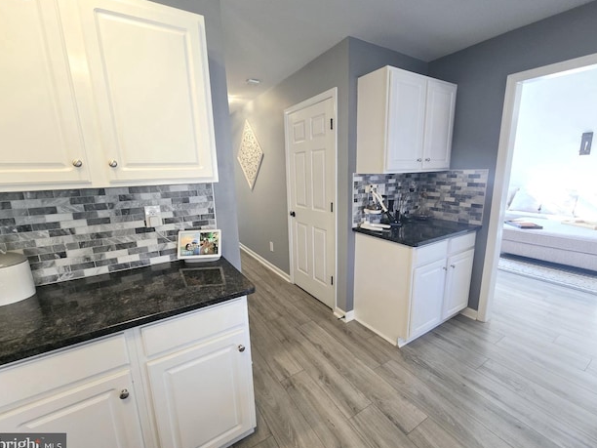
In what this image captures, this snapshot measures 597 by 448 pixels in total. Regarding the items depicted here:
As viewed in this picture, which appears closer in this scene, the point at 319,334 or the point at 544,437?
the point at 544,437

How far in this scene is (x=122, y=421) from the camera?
3.34 feet

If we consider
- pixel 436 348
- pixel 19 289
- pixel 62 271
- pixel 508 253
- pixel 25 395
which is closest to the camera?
pixel 25 395

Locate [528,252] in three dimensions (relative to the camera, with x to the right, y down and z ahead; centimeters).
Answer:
(333, 41, 361)

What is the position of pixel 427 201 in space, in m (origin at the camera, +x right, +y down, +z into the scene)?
(1.40, -0.24, 2.71)

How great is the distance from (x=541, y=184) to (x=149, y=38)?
6.53 m

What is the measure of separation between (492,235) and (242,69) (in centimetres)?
287

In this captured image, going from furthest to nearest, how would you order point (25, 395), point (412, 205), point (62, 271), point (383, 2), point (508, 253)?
point (508, 253)
point (412, 205)
point (383, 2)
point (62, 271)
point (25, 395)

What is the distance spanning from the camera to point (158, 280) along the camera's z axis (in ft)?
4.22

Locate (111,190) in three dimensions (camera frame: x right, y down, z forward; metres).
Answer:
(-0.99, -0.17, 1.37)

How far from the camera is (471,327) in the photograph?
7.48 ft

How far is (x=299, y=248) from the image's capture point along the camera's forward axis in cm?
305

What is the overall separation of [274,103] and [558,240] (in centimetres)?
411

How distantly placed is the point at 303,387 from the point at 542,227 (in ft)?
13.5

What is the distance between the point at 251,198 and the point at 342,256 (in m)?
2.15

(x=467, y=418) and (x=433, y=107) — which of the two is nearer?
(x=467, y=418)

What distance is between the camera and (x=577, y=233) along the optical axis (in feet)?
10.7

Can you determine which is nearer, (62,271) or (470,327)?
(62,271)

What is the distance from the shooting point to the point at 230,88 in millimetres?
3185

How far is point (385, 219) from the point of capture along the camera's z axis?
8.11 feet

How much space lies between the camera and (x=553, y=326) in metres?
2.24

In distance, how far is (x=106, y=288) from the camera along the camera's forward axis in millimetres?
1214

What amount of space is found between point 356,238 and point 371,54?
5.22 ft
